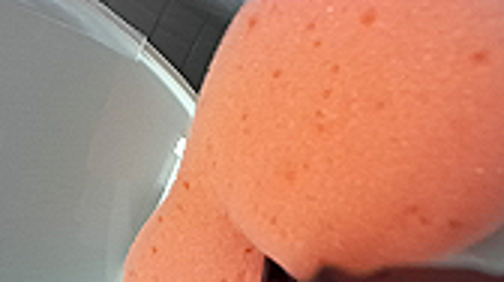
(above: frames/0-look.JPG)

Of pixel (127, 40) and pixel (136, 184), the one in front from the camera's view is pixel (127, 40).
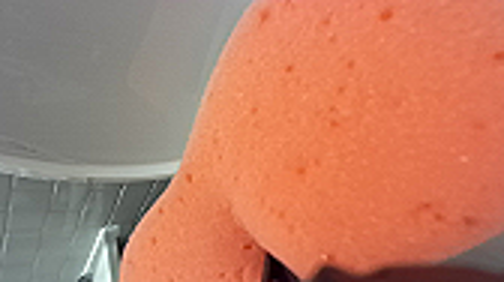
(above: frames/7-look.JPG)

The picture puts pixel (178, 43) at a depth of 267 millimeters.
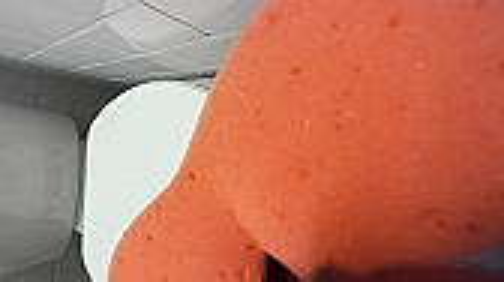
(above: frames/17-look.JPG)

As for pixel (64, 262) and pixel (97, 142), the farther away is pixel (64, 262).
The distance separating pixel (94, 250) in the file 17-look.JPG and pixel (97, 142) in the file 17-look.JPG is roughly 196 millimeters.
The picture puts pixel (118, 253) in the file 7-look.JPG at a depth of 740 millimeters.
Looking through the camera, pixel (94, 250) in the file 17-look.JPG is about 462 millimeters away.
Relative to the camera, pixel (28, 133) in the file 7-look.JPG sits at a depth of 258 millimeters.
